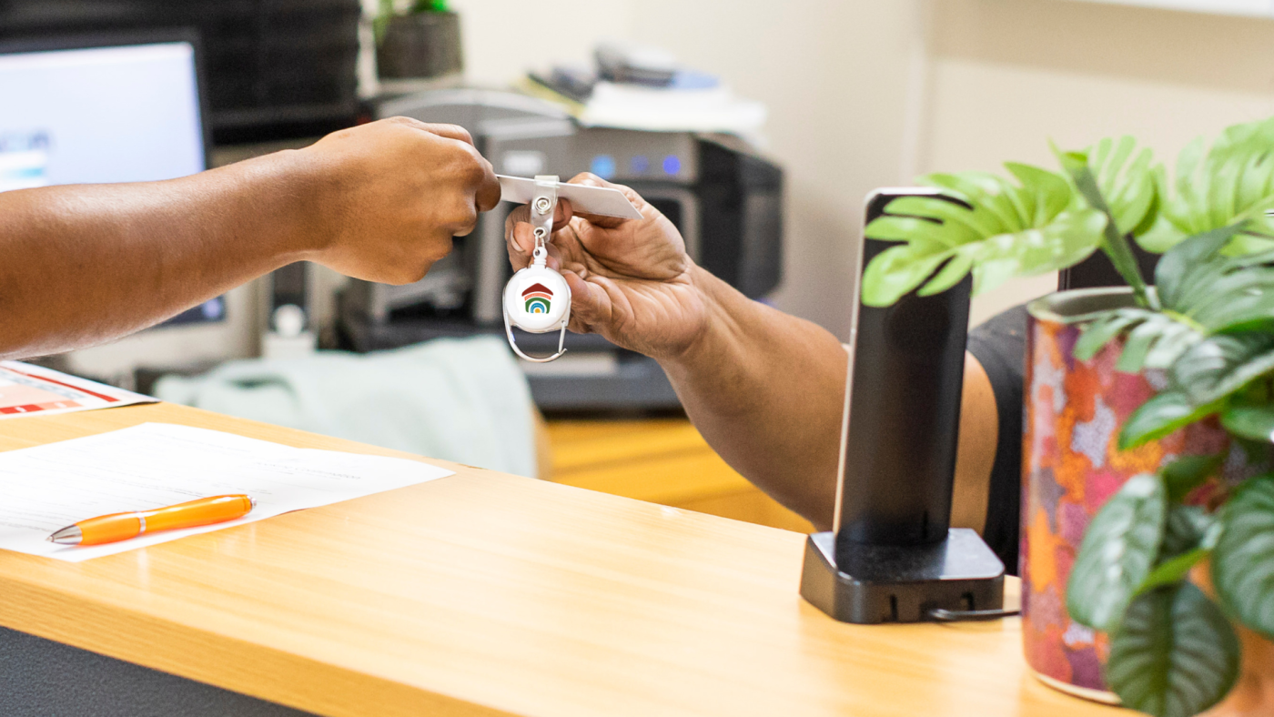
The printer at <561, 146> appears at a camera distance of 2.088m.
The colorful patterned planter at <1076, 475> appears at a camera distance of 0.766m.
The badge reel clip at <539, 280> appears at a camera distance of 1.002m.
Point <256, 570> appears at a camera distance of 0.903m.
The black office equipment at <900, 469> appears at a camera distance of 0.916m.
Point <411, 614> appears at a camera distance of 0.857m.
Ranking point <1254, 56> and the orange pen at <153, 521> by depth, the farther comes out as point <1254, 56>.
